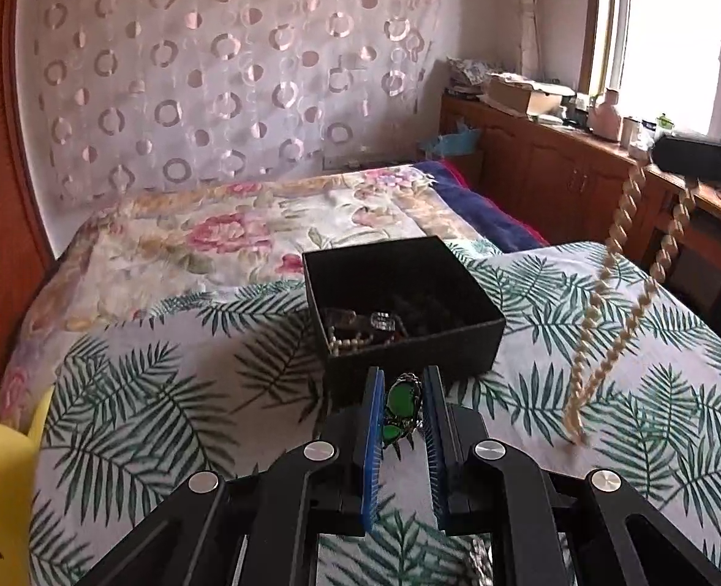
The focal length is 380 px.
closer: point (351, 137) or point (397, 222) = point (397, 222)
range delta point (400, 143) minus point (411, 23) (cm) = 42
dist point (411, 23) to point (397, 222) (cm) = 146
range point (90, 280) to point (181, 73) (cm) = 131
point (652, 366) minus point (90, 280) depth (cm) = -52
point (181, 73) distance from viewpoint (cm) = 153
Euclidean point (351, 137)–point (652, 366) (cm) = 206
